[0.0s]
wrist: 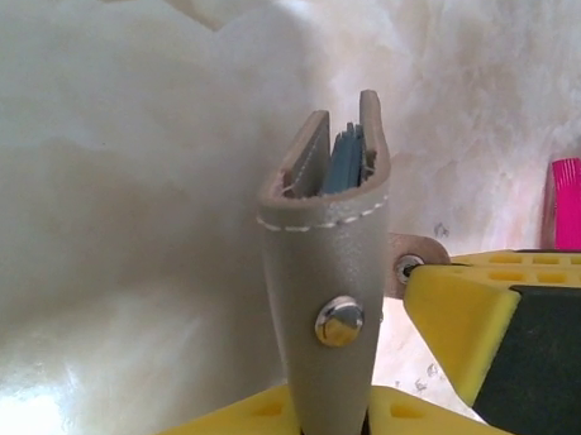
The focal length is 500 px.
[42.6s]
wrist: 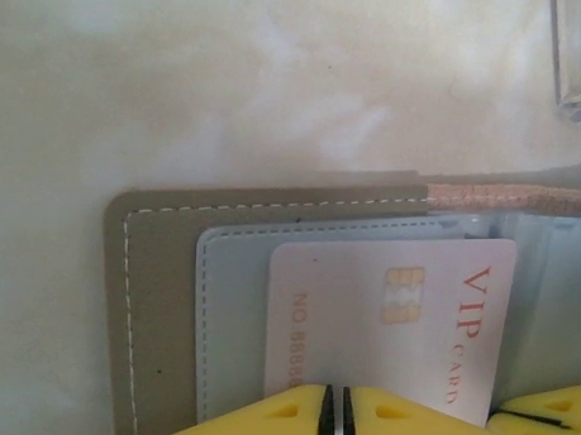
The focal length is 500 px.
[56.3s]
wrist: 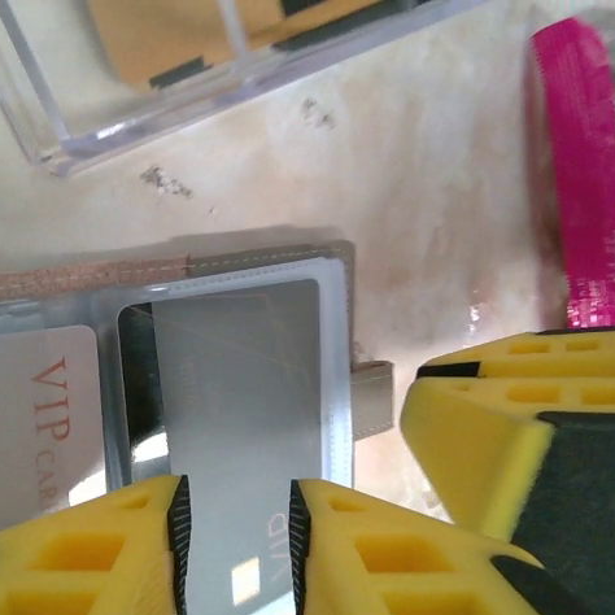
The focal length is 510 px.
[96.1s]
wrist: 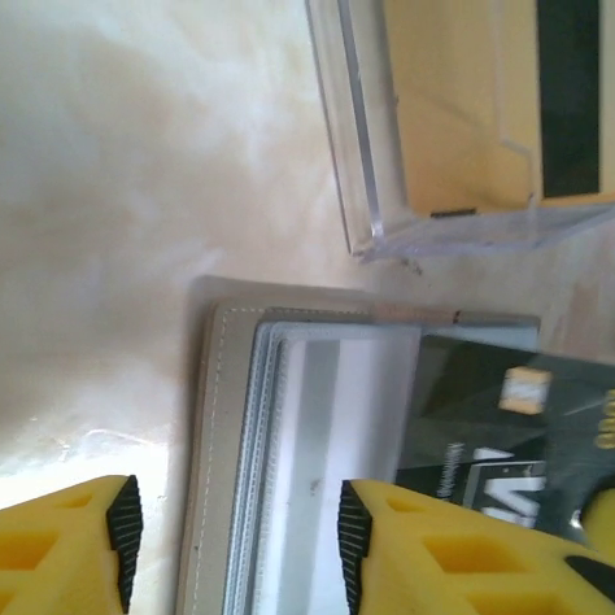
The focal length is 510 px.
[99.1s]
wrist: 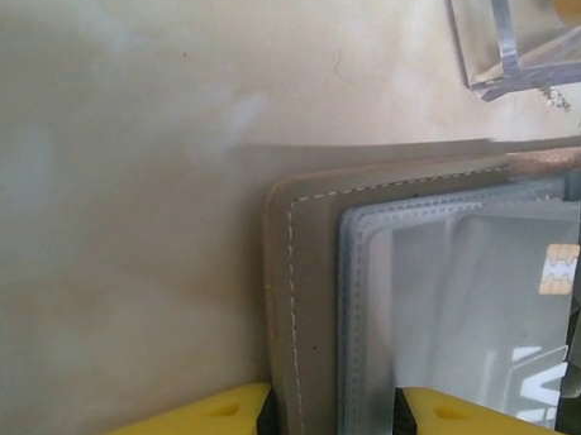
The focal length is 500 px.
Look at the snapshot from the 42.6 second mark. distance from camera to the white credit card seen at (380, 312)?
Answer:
It's roughly 0.099 metres from the lens.
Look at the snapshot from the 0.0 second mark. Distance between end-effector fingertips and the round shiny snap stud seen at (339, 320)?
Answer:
0.040 metres, roughly.
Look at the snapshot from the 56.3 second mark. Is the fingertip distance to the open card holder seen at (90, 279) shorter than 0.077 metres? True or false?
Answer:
true
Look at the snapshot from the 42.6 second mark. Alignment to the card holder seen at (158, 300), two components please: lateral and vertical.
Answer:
0.030 metres to the left and 0.025 metres up.
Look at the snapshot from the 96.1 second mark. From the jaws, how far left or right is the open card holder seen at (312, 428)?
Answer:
For the open card holder seen at (312, 428): 0.020 metres to the right.
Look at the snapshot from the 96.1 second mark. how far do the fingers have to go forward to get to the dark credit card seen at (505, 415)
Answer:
0.040 metres more.
